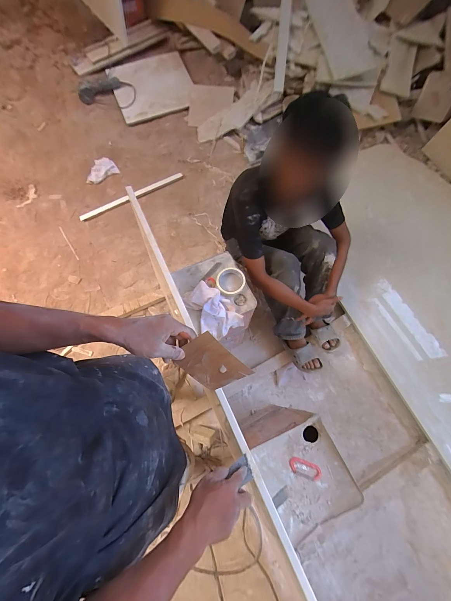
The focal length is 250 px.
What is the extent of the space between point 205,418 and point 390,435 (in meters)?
0.837

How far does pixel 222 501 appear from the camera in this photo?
16.10 inches

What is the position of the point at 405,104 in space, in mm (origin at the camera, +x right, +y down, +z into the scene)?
(1215, -1325, 1666)

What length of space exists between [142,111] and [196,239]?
3.504 feet

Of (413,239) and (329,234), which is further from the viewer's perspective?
(413,239)

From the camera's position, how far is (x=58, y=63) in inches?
70.37

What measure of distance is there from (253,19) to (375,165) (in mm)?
1190

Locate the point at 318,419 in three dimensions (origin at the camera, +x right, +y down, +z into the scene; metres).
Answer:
(0.262, 0.338, 0.700)

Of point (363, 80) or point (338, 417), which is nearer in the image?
point (338, 417)

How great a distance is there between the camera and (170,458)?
51.1cm

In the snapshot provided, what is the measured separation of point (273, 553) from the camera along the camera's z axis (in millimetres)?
957

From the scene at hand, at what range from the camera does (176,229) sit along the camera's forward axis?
150.8 centimetres

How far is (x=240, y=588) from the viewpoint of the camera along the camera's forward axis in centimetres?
93.9

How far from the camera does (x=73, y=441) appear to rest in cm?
28.4

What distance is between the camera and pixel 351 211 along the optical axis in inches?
56.06

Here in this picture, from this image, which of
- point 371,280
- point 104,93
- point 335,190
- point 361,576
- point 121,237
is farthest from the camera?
point 104,93

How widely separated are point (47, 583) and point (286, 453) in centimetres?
58.1

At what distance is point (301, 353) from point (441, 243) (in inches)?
41.85

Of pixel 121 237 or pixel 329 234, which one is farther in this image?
pixel 121 237

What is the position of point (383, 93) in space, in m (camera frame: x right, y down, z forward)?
(1.044, -1.372, 1.635)

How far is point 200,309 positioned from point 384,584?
1252 mm

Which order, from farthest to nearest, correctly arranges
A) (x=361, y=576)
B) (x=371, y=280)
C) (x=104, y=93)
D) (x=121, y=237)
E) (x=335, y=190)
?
(x=104, y=93) → (x=121, y=237) → (x=371, y=280) → (x=361, y=576) → (x=335, y=190)

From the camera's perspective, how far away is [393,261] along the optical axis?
135.8cm
